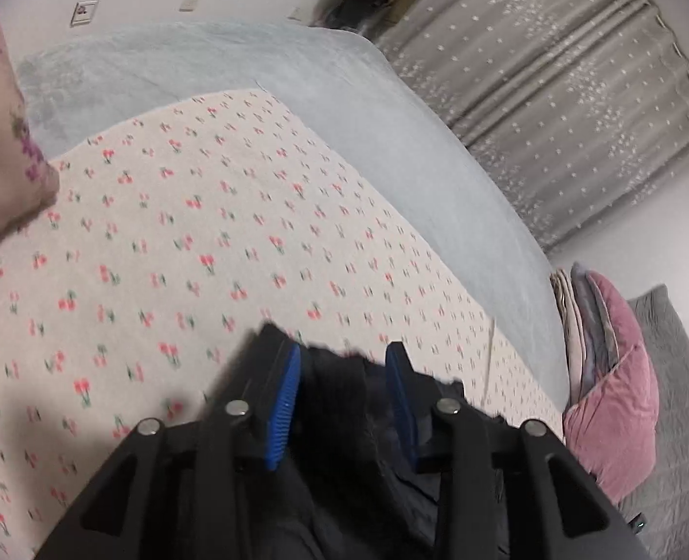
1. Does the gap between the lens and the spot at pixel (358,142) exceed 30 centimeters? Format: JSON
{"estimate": true}
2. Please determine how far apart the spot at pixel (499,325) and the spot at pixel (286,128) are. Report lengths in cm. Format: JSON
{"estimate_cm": 53.3}
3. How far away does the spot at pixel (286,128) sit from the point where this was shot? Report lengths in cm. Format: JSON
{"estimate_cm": 38.6}
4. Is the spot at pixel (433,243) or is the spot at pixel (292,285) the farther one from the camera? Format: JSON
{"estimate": "spot at pixel (433,243)"}
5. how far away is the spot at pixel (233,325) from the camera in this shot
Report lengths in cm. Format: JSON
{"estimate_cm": 22.3}
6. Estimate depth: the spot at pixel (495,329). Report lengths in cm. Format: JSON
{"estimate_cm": 52.5}
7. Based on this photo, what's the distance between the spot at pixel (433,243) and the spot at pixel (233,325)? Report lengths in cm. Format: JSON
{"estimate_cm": 38.7}
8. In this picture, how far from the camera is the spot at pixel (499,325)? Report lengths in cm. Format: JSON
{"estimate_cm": 55.0}
